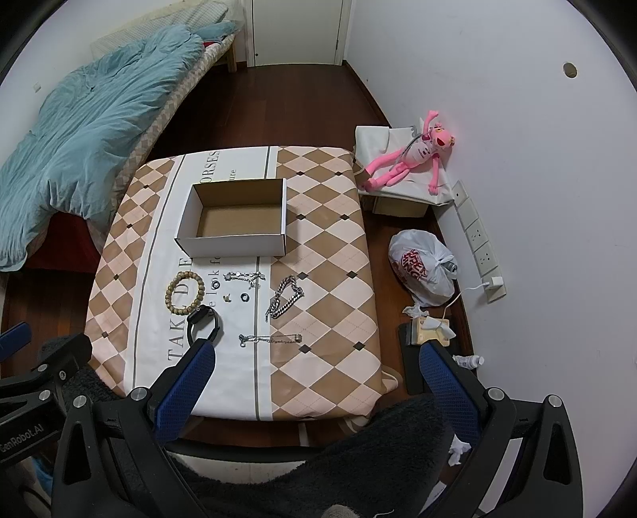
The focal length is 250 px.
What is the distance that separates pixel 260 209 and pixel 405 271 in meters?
0.528

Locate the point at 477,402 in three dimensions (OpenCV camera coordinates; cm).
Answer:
(5.4, 4.4, 6.1)

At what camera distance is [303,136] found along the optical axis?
1.228 metres

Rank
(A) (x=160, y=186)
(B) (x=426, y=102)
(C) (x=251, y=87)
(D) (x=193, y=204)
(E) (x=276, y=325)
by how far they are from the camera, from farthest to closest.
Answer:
(C) (x=251, y=87), (B) (x=426, y=102), (A) (x=160, y=186), (D) (x=193, y=204), (E) (x=276, y=325)

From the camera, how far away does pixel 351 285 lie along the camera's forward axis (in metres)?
0.409

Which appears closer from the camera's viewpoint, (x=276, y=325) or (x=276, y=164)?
(x=276, y=325)

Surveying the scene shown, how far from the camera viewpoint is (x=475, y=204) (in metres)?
0.681

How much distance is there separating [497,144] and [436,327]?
0.621 meters

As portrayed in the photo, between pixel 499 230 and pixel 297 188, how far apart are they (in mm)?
607

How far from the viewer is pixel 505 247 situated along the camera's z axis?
573 millimetres

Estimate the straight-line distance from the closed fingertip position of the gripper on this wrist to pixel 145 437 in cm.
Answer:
9.9

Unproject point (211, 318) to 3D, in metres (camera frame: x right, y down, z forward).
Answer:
(-0.171, 0.078, 0.369)

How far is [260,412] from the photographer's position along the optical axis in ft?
1.038

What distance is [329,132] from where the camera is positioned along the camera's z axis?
1265 millimetres

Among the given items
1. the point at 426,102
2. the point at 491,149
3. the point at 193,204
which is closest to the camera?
the point at 193,204

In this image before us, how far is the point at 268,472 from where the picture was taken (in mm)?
288

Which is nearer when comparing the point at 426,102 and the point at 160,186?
the point at 160,186

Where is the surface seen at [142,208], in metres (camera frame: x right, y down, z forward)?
(-0.399, -0.144, 0.445)

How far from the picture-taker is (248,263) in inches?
16.23

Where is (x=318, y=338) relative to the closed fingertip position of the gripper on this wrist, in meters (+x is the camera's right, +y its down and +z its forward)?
(0.002, 0.067, 0.241)

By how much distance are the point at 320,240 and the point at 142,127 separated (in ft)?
2.294

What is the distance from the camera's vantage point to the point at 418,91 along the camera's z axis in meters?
0.846

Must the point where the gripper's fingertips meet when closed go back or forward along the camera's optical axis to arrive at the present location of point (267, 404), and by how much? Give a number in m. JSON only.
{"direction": "forward", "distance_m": 0.193}

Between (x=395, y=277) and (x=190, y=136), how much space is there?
4.616ft

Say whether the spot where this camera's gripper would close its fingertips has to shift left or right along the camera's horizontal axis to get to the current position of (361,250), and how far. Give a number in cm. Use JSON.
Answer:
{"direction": "right", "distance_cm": 7.9}

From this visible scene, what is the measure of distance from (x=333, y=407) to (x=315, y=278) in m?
0.209
